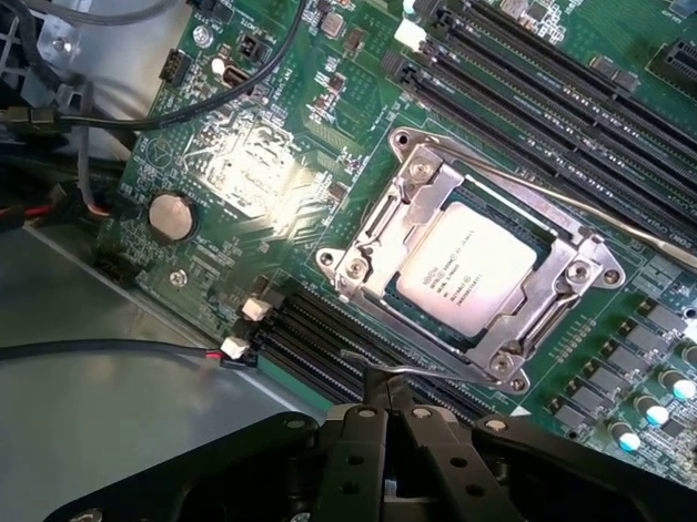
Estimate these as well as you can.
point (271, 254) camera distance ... 18.6 centimetres
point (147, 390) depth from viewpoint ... 15.9 centimetres
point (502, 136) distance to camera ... 15.6 centimetres
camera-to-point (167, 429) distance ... 14.9 centimetres
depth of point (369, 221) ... 17.1 centimetres
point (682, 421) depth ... 16.9 centimetres
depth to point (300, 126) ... 17.2 centimetres
